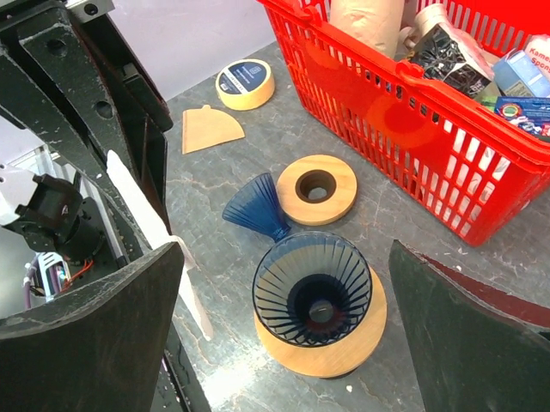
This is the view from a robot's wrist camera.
Ranking point x=351, y=137 and point x=199, y=112 by distance from the camera, which comes out farther? Answer: Point x=199, y=112
Estimate how far from the lens point x=175, y=252 is. Answer: 142 millimetres
Quick one: depth of point x=452, y=168? Answer: 387 millimetres
How long would a straight line from point x=351, y=137 to point x=192, y=62 be? Answer: 446 millimetres
what depth is point x=192, y=62 at Answer: 816 millimetres
Out of point x=64, y=360 and point x=435, y=181, which is closer in? Answer: Point x=64, y=360
How much distance lies between point x=64, y=360 and point x=175, y=252, point to point? Answer: 70 millimetres
